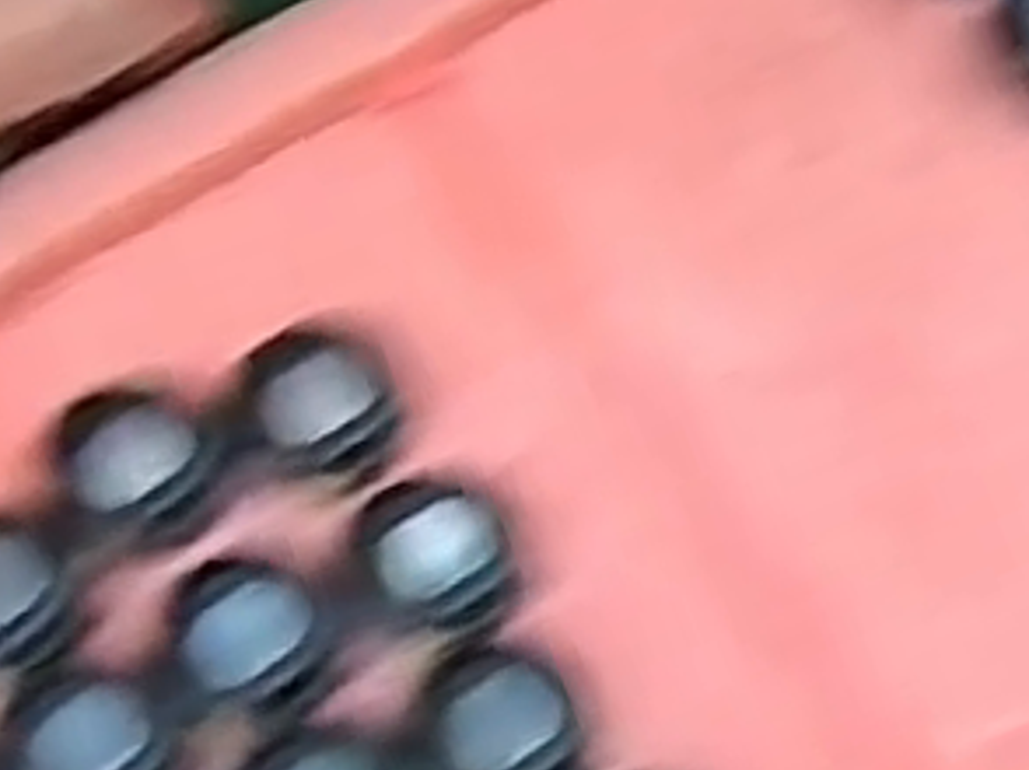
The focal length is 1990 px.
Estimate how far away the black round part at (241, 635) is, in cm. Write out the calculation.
Edge pixels: (173, 636), (323, 636)
Actual span ≈ 2.4 cm
Span in the image = 323 - 173 = 150 px
Distance = focal length · actual span / span in the image = 1990 · 2.4 / 150 = 31.8 cm
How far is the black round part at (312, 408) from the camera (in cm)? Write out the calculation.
Edge pixels: (242, 398), (398, 398)
Actual span ≈ 2.7 cm
Span in the image = 398 - 242 = 156 px
Distance = focal length · actual span / span in the image = 1990 · 2.7 / 156 = 34.4 cm
